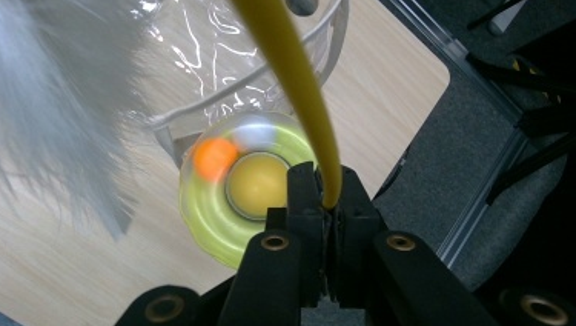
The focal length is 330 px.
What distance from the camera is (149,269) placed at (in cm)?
38.7

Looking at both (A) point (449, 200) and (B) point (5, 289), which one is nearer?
(B) point (5, 289)

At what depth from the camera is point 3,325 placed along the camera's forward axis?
36.6 cm

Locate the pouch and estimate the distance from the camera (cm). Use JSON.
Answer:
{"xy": [218, 54], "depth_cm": 43.3}

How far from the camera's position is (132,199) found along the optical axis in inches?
15.35

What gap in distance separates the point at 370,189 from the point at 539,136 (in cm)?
126.3

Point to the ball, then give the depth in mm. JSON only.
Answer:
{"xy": [214, 157], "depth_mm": 161}

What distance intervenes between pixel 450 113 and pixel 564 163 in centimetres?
58.4

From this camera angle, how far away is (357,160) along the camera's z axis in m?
0.467

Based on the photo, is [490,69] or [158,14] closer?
[158,14]

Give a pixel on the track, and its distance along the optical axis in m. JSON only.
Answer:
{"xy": [218, 208], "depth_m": 0.159}

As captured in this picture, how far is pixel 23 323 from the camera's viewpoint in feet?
1.160

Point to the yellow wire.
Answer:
(288, 54)

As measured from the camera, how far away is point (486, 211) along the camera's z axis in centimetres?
130.4

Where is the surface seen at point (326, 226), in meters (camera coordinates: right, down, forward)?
(0.010, 0.017, 0.090)

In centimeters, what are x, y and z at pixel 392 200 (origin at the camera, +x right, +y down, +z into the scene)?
(38.1, 13.8, 121.1)

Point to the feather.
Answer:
(43, 100)

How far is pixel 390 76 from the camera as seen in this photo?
1.616ft

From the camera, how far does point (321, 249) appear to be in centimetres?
8.6

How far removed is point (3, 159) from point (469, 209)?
1385mm

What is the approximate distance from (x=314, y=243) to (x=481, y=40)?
158.6 centimetres

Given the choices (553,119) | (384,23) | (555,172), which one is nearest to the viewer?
(384,23)
